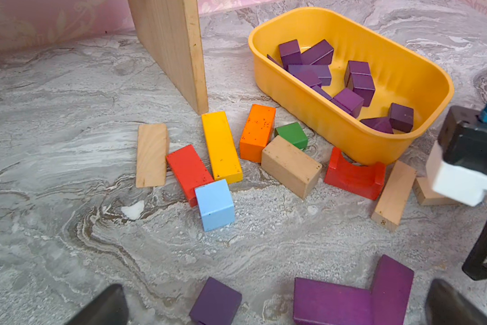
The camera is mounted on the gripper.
With the gripper camera view in mind, would the light-blue cube seen at column 213, row 193 be wider than 63 mm? Answer: no
Which way, up or down in the image, would the orange block seen at column 261, row 117 have to slide to end up at the light-blue cube seen at column 213, row 193? Answer: down
right or left: where does the orange block seen at column 261, row 117 have to go to get to the shallow yellow-orange plastic storage bin seen at column 412, row 83? Answer: right
To get to the shallow yellow-orange plastic storage bin seen at column 412, row 83, must the light-blue cube seen at column 213, row 193 move right or left in the picture? Answer: right
To head to the shallow yellow-orange plastic storage bin seen at column 412, row 83, should the light-blue cube seen at column 213, row 193 move down or up in the image? Answer: up
